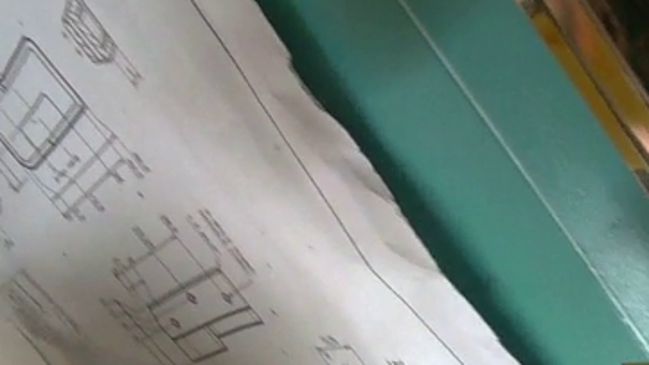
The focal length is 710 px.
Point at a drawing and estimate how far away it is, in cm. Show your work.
Pixel: (184, 301)
Edges: (135, 233), (225, 346)
Apparent span = sqrt((225 - 135)^2 + (346 - 233)^2) = 144 px
Physical span: about 3.7 cm
Distance from the camera = focal length * physical span / apparent span = 710 * 3.7 / 144 = 18.2 cm
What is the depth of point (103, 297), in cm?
20.9
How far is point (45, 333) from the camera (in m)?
0.249
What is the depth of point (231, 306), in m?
0.174
